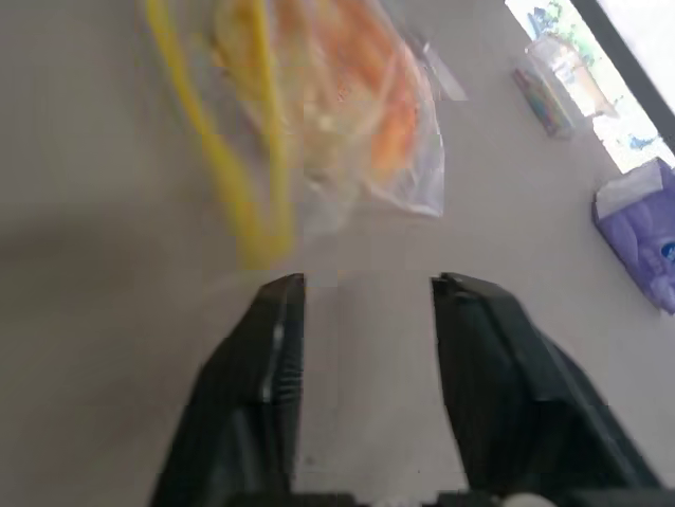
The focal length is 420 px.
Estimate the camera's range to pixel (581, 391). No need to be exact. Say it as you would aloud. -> six centimetres
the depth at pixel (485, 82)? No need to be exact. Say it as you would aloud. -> forty centimetres
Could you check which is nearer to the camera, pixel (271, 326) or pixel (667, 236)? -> pixel (271, 326)
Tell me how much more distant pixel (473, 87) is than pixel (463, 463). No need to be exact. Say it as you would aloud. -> twenty-nine centimetres
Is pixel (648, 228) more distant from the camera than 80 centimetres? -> no
